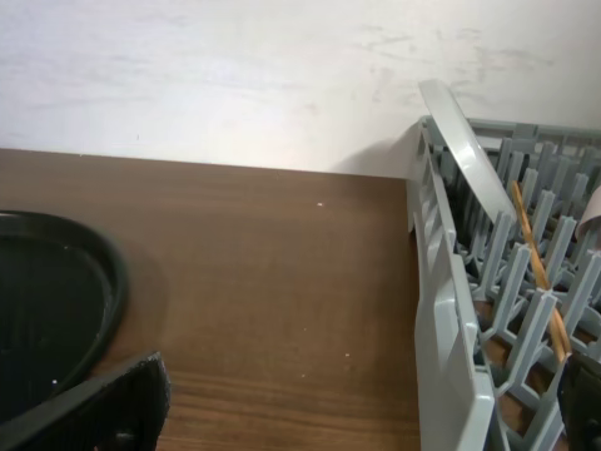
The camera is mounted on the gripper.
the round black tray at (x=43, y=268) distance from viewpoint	380 mm
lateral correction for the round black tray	left
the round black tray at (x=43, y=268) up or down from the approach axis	down
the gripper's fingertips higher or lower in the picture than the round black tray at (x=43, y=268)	lower
